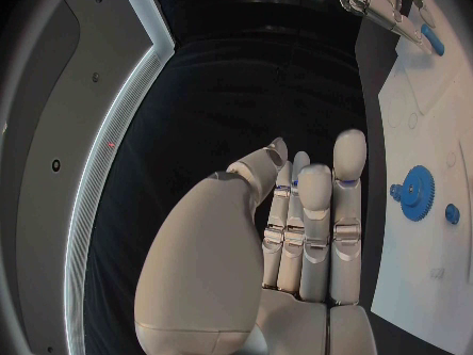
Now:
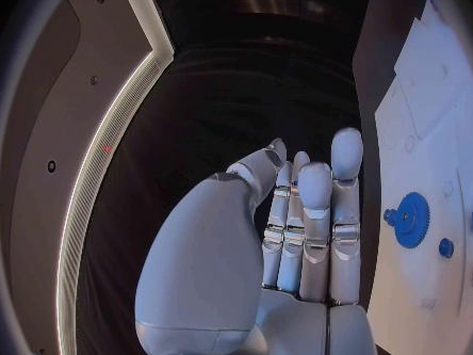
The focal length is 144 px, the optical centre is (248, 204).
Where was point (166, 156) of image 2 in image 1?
[171, 148]
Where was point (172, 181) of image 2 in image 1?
[177, 172]
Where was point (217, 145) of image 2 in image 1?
[222, 134]
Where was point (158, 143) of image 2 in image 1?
[162, 136]
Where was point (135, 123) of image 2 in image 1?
[138, 118]
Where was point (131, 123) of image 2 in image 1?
[134, 118]
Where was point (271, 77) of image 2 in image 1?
[273, 65]
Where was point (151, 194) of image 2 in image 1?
[157, 186]
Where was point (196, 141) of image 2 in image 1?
[200, 131]
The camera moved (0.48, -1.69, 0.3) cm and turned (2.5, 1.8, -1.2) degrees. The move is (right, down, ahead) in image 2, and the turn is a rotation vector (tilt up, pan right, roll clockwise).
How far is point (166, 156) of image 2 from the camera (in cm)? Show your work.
Same point in image 1: (171, 148)
Lens distortion: too large to triangulate
Depth by eye ≈ 77.4 cm
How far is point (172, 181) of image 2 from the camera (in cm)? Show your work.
Same point in image 1: (177, 172)
Lens distortion: too large to triangulate
Depth by eye ≈ 71.1 cm
